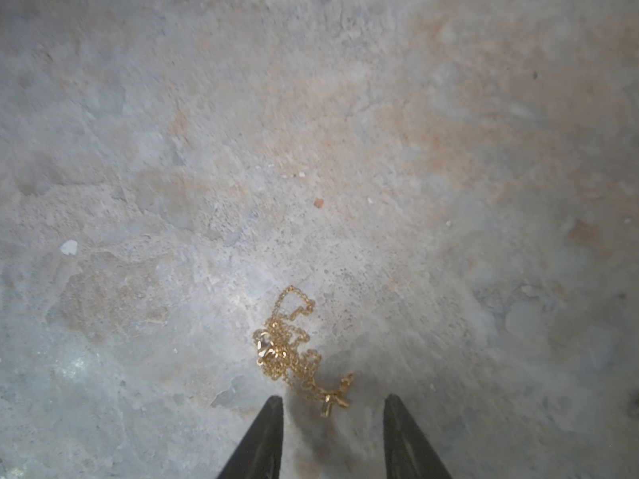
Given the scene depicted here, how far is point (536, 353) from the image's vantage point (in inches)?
3.36

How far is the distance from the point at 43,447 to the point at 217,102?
0.560 ft

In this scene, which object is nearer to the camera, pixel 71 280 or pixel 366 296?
pixel 366 296

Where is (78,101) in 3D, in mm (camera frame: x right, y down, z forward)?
(-112, -59, 133)

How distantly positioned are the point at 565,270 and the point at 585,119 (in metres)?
0.047

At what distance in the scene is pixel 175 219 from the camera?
119 millimetres

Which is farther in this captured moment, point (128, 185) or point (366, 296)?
point (128, 185)

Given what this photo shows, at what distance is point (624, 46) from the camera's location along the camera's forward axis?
85 mm

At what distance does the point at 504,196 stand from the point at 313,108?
0.250ft

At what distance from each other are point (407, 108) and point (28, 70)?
0.590 ft

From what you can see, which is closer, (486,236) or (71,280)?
(486,236)

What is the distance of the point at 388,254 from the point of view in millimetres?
98

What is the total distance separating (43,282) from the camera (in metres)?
0.133

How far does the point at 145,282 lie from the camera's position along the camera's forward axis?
0.120m

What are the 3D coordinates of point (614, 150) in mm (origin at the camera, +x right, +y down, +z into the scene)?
(96, -27, 84)

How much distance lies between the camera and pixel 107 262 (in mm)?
125

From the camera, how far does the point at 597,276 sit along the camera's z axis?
0.272 feet

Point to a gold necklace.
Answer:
(292, 352)
